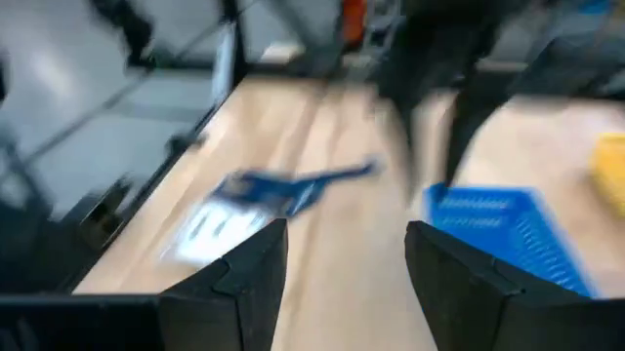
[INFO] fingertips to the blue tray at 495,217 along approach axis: 217 millimeters
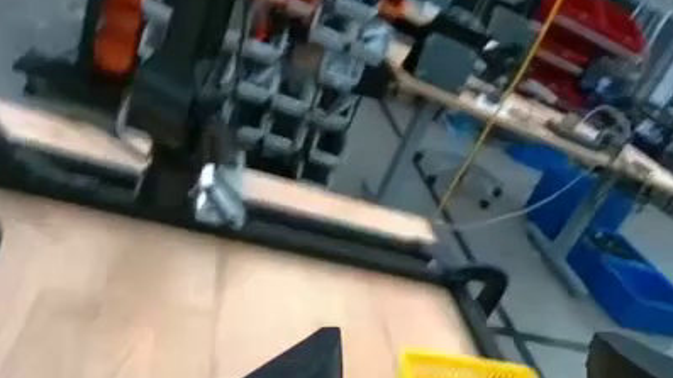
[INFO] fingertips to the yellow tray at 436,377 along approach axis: 347 millimeters
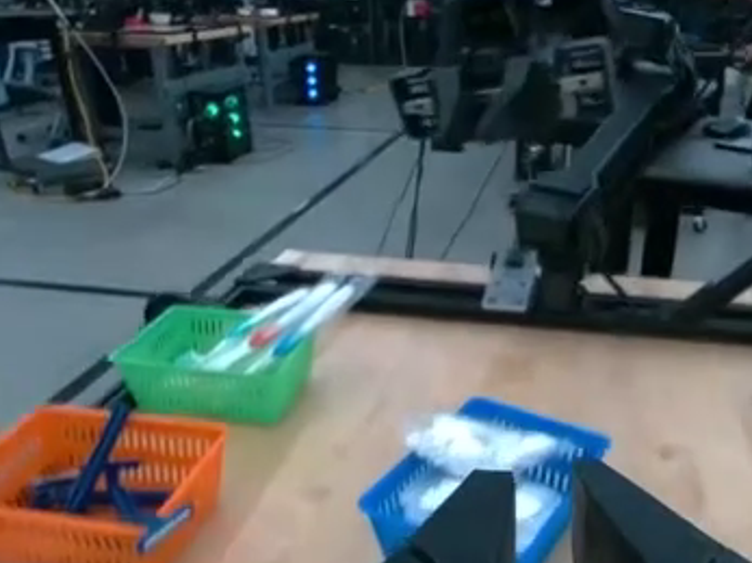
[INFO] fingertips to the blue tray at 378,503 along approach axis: 285 millimeters
